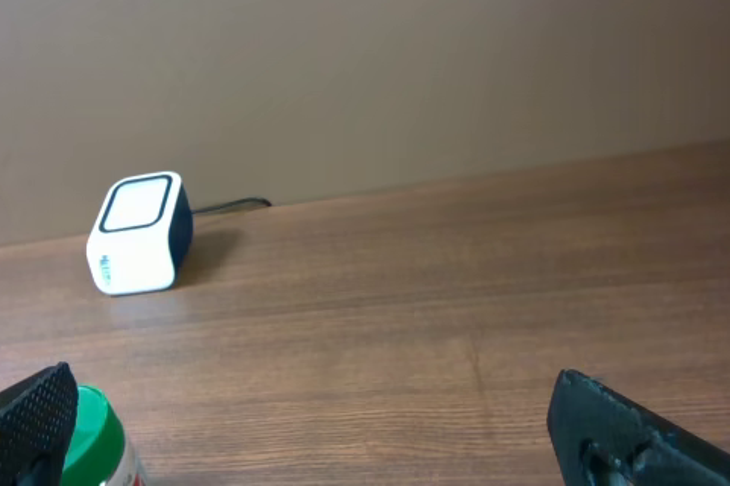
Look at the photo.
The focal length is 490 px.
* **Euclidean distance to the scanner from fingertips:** 431 mm
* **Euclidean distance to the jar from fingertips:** 180 mm
